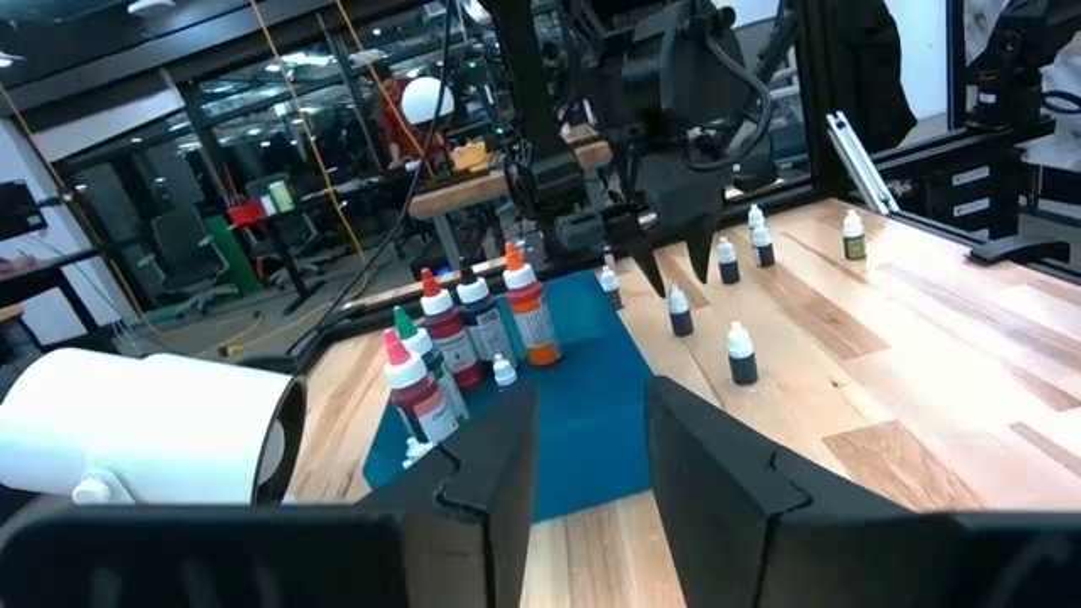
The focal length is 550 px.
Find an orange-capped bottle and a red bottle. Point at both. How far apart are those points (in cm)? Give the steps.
Orange-capped bottle: at (534, 323), depth ≈ 49.8 cm
Red bottle: at (445, 323), depth ≈ 48.1 cm
Difference in the image plane ≈ 7.8 cm
Depth difference = 49.8 - 48.1 = 1.7 cm
Total distance = sqrt(difference in the image plane^2 + depth difference^2) = sqrt(7.8^2 + 1.7^2) = 8.0 cm
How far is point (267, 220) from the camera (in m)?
3.52
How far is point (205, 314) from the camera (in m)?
3.85
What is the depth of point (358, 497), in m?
0.43
